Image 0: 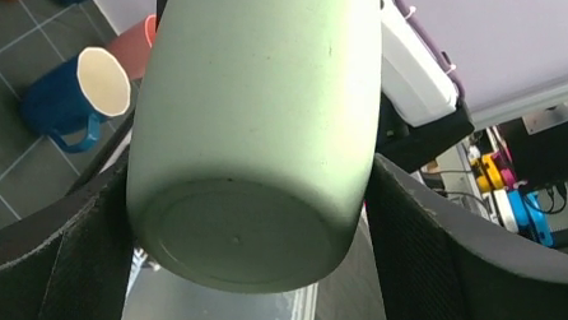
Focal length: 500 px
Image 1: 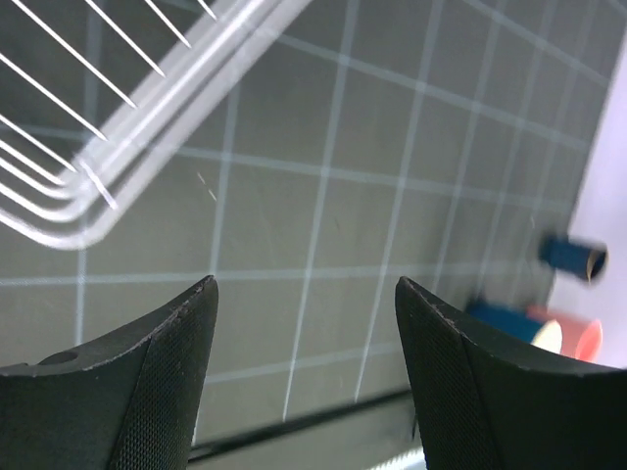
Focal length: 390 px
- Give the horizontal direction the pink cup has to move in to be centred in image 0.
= right
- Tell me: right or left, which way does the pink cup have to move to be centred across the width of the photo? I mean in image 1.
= left
